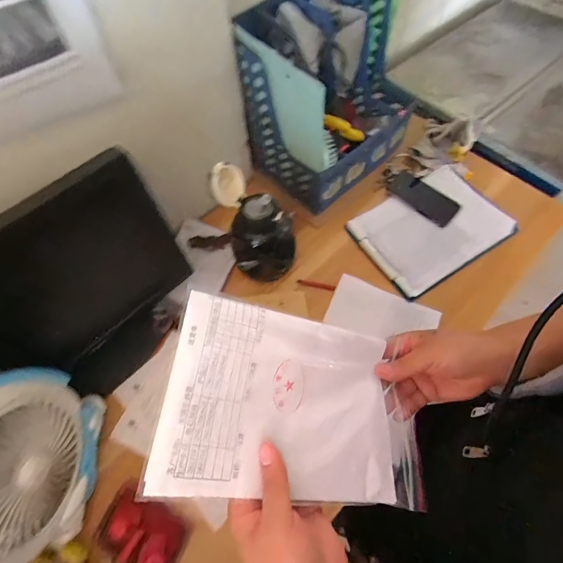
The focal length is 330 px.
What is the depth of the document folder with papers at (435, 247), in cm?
73.3
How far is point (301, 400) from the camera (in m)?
0.283
